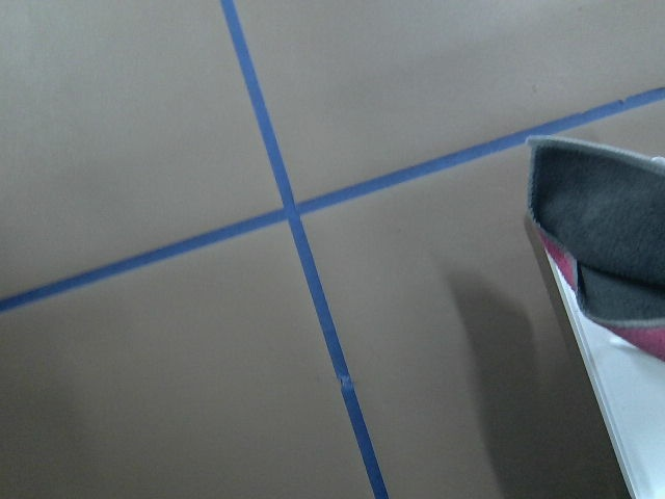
Prompt: Depth to the surface at (542, 157), please. In inches, please. Tell me briefly.
Response: The surface at (542, 157) sits 11.1 in from the camera.

Prompt: Which one is farther, camera-wise: the surface at (200, 72) or the surface at (620, 193)? Answer in a sentence.
Response: Of the pair the surface at (200, 72) and the surface at (620, 193), the one farther out is the surface at (200, 72).

Prompt: Find the depth of the surface at (435, 254). In inches, please. Answer in a sentence.
Response: The camera sees the surface at (435, 254) at a depth of 14.4 in.

Prompt: Find the depth of the surface at (430, 84). In inches, please. Answer in a sentence.
Response: Looking through the camera, the surface at (430, 84) is about 14.6 in away.

Prompt: how far apart the surface at (330, 97) and the surface at (435, 254)
In inches, please. Answer in a sentence.
Response: From the surface at (330, 97) to the surface at (435, 254) it is 5.7 in.

Prompt: How far back from the lens is the surface at (330, 97)? In inches, please. Tell me briefly.
Response: The surface at (330, 97) sits 14.7 in from the camera.

